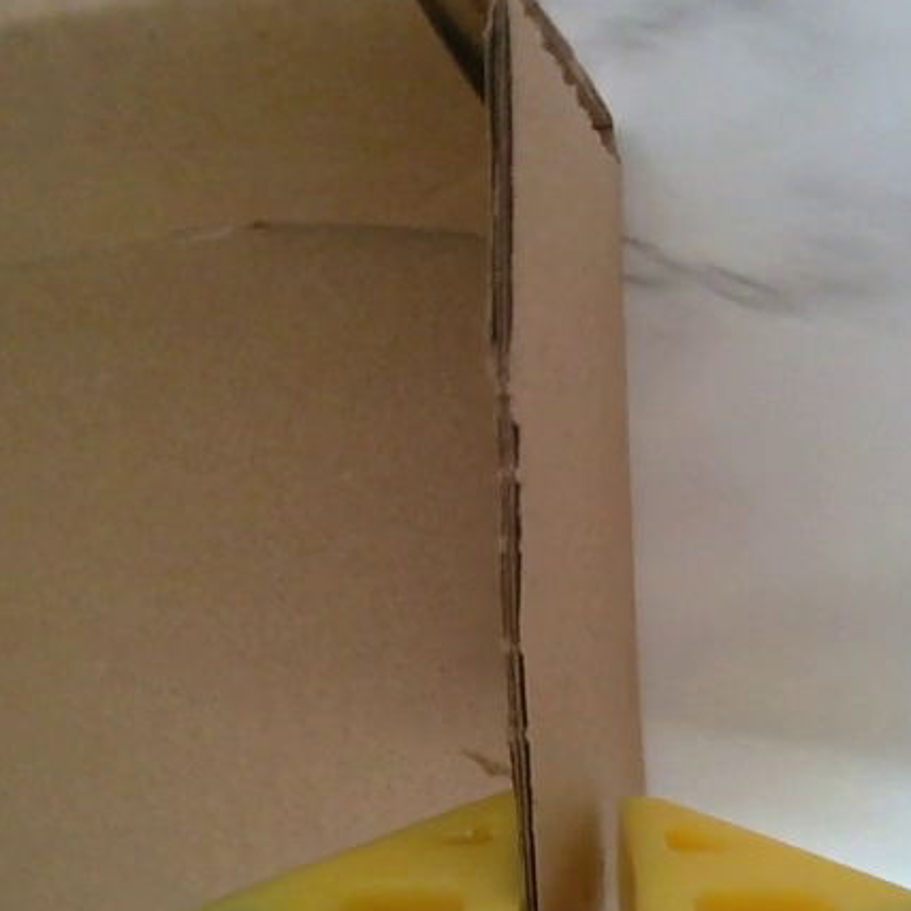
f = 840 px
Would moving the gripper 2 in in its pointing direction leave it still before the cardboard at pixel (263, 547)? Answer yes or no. no
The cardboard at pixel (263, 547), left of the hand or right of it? left
